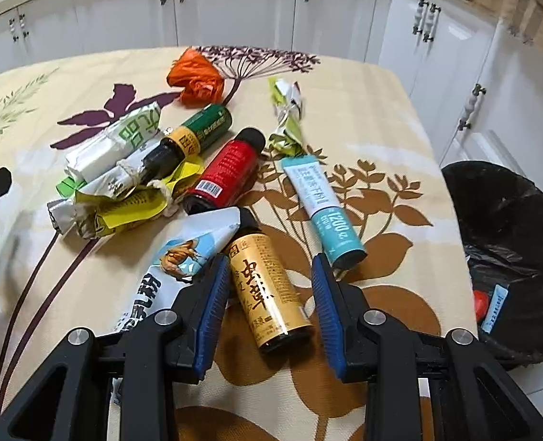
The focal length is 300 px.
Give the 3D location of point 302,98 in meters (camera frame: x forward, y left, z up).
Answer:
(0.245, -0.027, 0.107)

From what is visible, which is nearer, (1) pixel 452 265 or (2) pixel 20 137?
(1) pixel 452 265

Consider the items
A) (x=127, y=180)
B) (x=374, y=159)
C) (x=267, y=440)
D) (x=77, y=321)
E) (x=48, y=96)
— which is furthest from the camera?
(x=48, y=96)

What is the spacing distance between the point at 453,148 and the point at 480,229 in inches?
12.35

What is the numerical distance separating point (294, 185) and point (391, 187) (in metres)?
0.065

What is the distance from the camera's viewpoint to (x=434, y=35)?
0.579 metres

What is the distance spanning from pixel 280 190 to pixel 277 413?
0.401ft

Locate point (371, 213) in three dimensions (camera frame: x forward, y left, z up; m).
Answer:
(0.166, -0.059, 0.003)

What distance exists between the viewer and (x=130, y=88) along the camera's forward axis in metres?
0.259

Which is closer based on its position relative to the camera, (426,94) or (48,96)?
(48,96)

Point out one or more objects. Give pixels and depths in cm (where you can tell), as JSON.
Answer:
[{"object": "white pouch", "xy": [170, 263], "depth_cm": 11.4}, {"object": "gold bottle", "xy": [270, 291], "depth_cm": 11.5}, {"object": "black-lined bin", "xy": [524, 244]}, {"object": "tablecloth", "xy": [391, 109], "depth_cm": 23.9}]

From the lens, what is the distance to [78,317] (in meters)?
0.121

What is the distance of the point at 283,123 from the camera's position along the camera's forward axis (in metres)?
0.193

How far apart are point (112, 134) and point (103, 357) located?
148 mm

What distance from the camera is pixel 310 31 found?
90.0 centimetres

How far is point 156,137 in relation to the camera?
19.2 centimetres

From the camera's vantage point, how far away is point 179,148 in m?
0.173

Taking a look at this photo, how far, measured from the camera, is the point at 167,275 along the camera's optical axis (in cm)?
11.2
